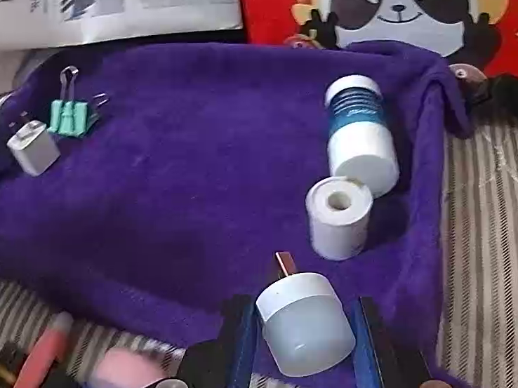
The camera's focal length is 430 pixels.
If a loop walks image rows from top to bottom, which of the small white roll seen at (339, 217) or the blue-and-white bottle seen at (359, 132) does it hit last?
the small white roll

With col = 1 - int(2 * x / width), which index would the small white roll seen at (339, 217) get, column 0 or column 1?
column 0

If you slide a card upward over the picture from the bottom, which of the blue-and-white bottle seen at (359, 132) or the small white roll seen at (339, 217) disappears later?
the blue-and-white bottle

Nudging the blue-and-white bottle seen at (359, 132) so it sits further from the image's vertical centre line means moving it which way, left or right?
right

